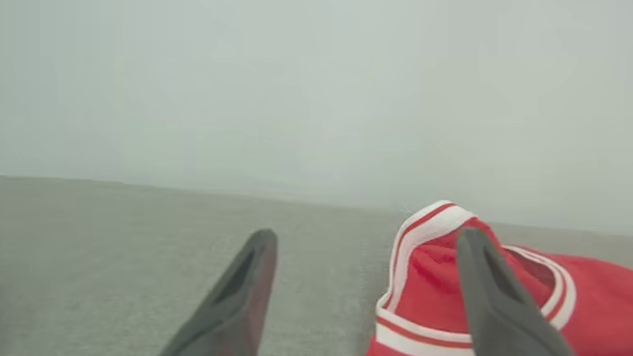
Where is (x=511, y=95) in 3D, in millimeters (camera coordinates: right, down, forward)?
(245, -105, 552)

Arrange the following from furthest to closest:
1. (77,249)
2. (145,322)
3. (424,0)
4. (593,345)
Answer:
(424,0), (77,249), (145,322), (593,345)

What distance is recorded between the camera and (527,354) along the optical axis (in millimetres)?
66

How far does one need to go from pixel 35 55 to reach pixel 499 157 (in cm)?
56.4

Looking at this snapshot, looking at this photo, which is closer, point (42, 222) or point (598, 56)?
point (42, 222)

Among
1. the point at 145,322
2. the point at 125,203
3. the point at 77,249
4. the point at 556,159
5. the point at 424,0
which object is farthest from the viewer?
the point at 556,159

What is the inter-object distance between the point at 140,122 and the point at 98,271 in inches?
11.77

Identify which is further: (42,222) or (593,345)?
(42,222)

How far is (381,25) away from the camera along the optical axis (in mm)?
523

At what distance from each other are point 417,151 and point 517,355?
0.526 m

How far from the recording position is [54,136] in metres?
0.561

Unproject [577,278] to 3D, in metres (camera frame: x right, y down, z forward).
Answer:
(0.156, 0.059, 0.246)

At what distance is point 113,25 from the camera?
1.704ft

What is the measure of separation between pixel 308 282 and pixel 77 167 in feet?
1.327

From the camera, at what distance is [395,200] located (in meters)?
0.605

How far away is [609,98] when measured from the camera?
21.74 inches

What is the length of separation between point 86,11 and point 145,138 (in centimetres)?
14.5

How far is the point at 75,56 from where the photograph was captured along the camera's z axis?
530 millimetres

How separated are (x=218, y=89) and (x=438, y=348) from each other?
0.419m

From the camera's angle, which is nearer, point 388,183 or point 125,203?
point 125,203

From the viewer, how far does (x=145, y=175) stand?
584 mm

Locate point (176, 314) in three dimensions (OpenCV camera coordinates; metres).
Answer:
(-0.082, 0.081, 0.263)

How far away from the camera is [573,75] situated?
542 millimetres
